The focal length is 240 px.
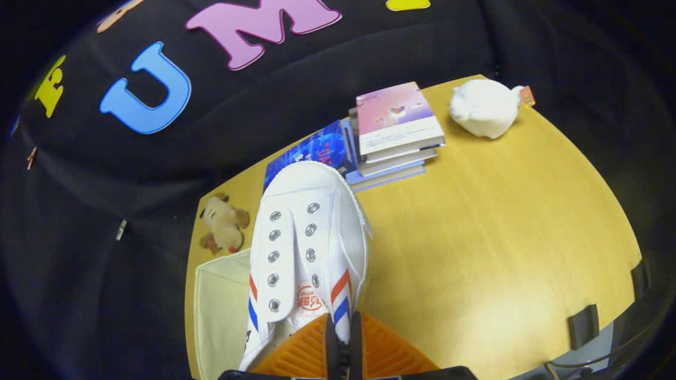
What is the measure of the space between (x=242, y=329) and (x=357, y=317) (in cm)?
38.7

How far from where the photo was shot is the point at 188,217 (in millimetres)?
1005

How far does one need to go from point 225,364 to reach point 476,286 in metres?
0.45

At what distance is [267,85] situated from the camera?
25.70 inches

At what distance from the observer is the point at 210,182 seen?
90.4 cm

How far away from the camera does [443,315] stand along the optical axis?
288 millimetres

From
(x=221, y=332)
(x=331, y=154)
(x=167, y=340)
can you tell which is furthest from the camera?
(x=167, y=340)

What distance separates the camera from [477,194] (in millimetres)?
396

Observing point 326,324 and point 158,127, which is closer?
point 326,324

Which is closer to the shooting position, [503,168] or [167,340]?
[503,168]

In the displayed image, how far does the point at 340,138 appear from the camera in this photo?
549 millimetres

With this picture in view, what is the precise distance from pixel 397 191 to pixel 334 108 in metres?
0.45

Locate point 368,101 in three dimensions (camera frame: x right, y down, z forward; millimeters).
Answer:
(75, -260, 568)

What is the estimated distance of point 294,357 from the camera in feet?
0.26

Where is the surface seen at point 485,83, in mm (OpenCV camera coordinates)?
(307, -276, 390)

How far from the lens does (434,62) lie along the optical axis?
2.194 ft

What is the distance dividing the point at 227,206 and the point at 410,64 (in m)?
0.78

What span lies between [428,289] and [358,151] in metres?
0.34

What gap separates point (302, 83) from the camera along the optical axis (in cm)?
67.4

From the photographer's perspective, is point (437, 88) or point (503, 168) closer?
point (503, 168)

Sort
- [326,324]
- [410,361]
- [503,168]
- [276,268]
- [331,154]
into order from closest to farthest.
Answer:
[410,361], [326,324], [276,268], [503,168], [331,154]

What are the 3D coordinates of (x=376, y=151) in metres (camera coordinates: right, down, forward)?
(0.071, -0.083, 0.439)

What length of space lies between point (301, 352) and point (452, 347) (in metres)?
0.30
